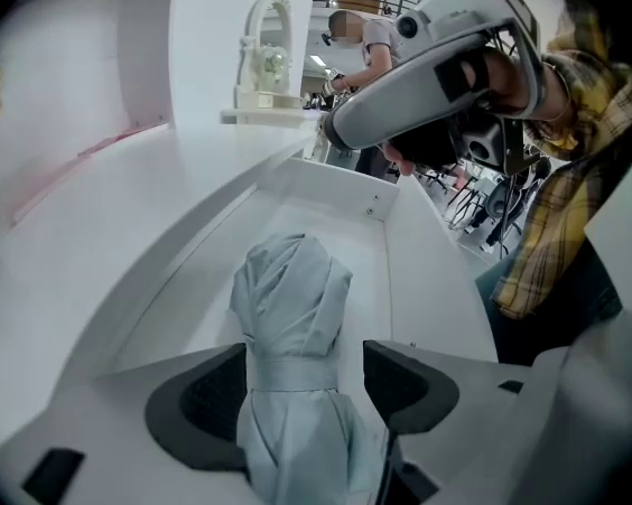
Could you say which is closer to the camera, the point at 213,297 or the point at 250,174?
the point at 250,174

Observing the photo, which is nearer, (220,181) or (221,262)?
(220,181)

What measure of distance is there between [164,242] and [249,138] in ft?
0.683

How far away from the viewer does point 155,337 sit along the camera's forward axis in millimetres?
119

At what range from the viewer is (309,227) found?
11.36 inches

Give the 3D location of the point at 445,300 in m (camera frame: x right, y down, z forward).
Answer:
(0.108, 0.038, 0.119)

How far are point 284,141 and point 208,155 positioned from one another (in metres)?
0.103

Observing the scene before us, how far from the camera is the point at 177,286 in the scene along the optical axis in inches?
6.45

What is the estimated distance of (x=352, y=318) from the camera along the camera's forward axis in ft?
0.624

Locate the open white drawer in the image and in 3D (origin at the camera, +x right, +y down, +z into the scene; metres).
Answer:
(393,258), at (0.120, 0.008, 0.249)

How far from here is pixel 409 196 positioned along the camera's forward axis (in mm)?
246

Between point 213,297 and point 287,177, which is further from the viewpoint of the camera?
point 287,177

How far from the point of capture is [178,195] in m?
0.082

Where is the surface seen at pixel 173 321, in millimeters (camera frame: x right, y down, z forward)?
(-151, 73, 136)

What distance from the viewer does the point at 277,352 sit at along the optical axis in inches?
3.84

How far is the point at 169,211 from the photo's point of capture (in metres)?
0.072

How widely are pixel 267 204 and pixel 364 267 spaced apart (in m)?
0.213

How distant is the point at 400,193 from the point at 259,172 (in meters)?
0.256

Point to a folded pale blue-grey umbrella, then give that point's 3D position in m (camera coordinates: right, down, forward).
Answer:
(289, 301), at (-0.018, 0.035, 0.114)
